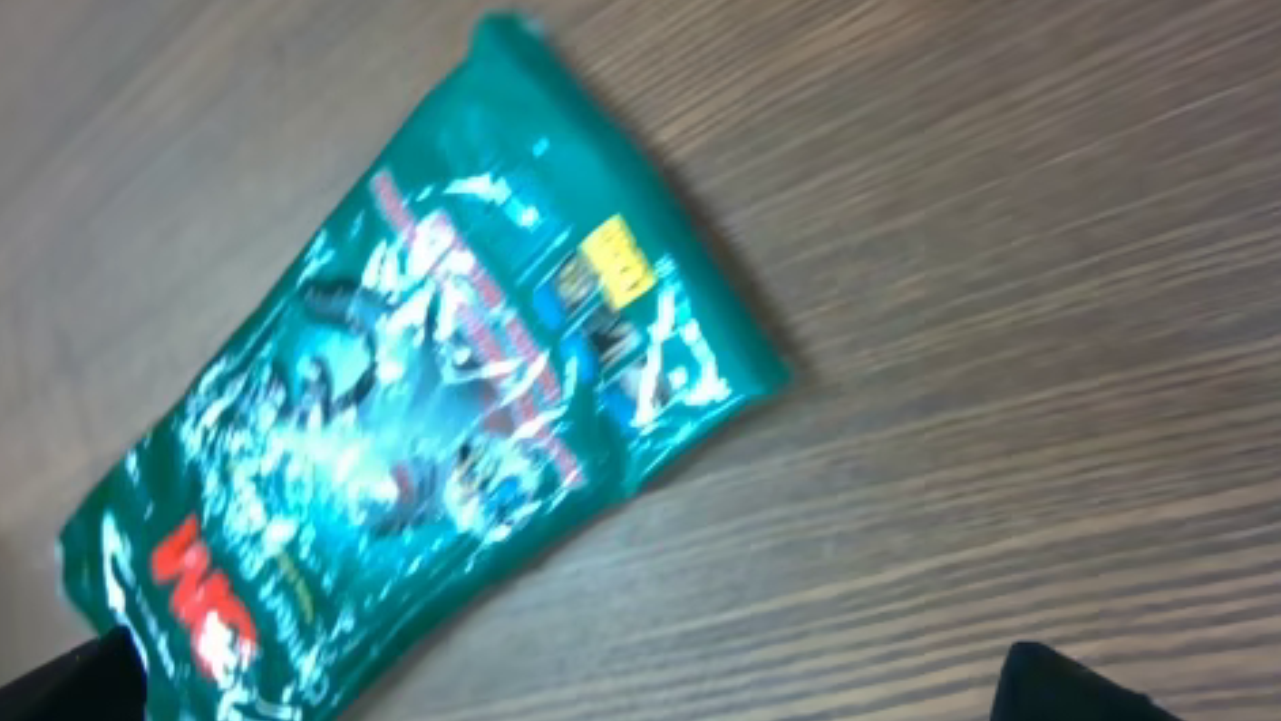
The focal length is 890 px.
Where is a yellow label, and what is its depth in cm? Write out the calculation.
Position in the image: (610, 248)
Edges: (597, 229), (636, 298)
Size in the image = √((636 − 597)² + (298 − 229)²) = 79 px
True size ≈ 2.1 cm
Distance from the camera = focal length × true size / size in the image = 890 × 2.1 / 79 = 23.7 cm
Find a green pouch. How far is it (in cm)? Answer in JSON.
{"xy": [496, 349], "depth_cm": 24.8}
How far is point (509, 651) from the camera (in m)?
0.266
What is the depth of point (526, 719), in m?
0.262
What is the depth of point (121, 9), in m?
0.376
